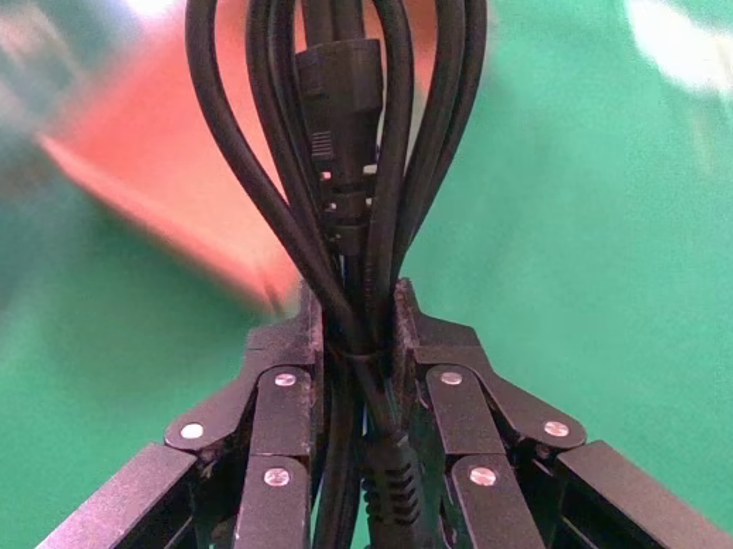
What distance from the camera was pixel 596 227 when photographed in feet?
1.242

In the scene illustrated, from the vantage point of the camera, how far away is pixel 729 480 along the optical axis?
0.325m

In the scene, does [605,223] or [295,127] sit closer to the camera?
[295,127]

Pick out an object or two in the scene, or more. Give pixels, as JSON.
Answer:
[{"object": "power cord", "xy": [343, 120]}]

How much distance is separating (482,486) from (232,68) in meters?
0.410

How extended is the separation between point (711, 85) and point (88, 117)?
1.351 ft

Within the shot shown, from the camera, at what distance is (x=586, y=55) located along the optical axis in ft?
1.384

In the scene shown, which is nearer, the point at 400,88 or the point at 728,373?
the point at 400,88

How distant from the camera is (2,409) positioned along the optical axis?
1.196 feet

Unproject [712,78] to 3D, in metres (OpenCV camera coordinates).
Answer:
(0.218, -0.124, 0.408)

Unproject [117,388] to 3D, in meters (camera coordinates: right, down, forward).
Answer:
(-0.153, 0.070, 0.364)

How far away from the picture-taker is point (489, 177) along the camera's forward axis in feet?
1.297

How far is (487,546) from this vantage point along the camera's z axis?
0.271ft

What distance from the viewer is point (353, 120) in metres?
0.138

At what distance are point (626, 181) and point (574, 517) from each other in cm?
32.6

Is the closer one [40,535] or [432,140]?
[432,140]

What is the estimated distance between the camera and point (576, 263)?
14.63 inches

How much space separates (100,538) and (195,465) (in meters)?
0.019
